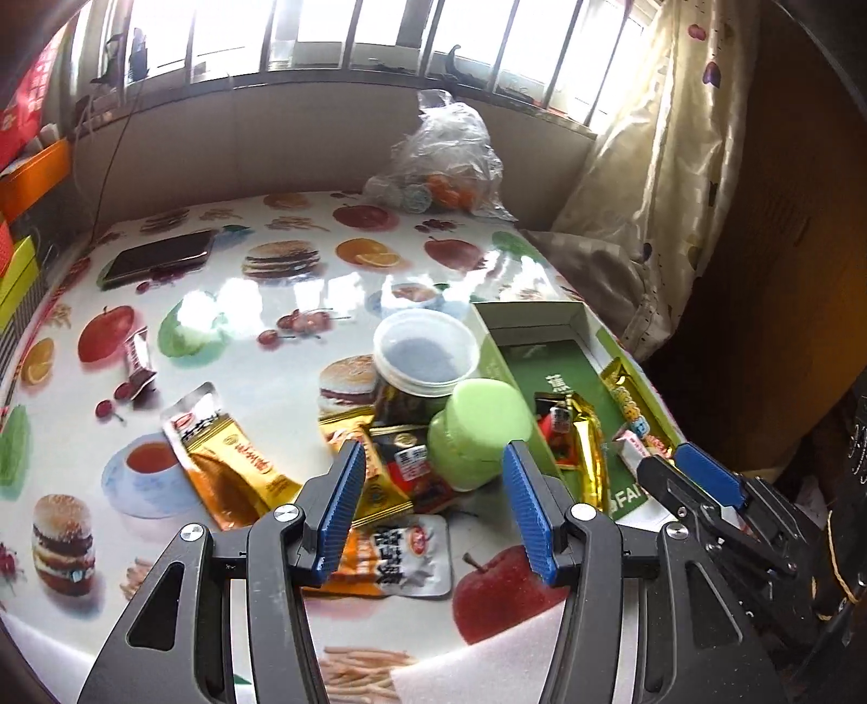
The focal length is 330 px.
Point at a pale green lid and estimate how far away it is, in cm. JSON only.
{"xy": [486, 411], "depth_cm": 18.5}
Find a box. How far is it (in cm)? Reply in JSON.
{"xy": [537, 345], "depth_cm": 32.5}
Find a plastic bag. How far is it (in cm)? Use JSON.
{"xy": [444, 167], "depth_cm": 43.5}
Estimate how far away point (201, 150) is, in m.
0.373
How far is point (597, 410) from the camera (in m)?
0.285
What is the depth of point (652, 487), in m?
0.137
